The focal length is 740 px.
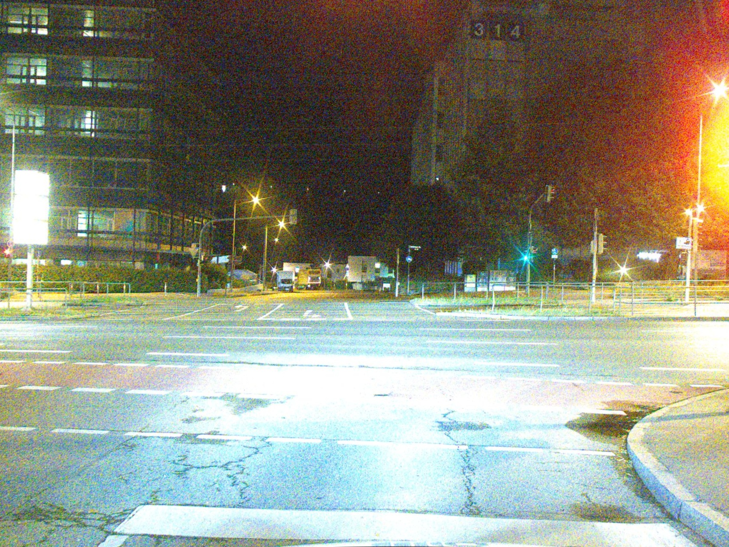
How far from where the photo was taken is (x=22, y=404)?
846cm

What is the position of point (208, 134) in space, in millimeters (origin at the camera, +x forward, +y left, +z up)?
(78166, 16391, 13945)

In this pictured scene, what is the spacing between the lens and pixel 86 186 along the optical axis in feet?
196

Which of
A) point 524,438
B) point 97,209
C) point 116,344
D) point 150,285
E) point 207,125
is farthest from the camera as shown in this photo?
point 207,125

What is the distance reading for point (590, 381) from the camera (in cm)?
1116

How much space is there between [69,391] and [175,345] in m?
5.89

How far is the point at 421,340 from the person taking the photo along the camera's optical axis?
669 inches

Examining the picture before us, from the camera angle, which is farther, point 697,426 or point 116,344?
point 116,344

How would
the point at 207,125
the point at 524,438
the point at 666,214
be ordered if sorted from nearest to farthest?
the point at 524,438 < the point at 666,214 < the point at 207,125

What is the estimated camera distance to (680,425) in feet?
25.4

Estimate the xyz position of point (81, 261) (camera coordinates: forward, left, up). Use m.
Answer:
(61.14, 23.12, 0.93)

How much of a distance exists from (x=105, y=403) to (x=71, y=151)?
5615 cm

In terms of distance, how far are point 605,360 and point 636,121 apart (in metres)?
43.4

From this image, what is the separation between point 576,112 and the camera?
175 ft

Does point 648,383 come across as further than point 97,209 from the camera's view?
No

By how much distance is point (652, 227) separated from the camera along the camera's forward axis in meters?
50.1

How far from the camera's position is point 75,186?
204 feet

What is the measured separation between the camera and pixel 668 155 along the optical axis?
48952 millimetres

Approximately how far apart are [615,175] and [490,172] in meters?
8.93

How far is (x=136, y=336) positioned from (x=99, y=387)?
7975 millimetres

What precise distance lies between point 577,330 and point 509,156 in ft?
115

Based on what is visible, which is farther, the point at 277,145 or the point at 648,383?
the point at 277,145

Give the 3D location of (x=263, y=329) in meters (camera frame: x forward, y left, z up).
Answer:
(19.79, 2.71, -1.42)
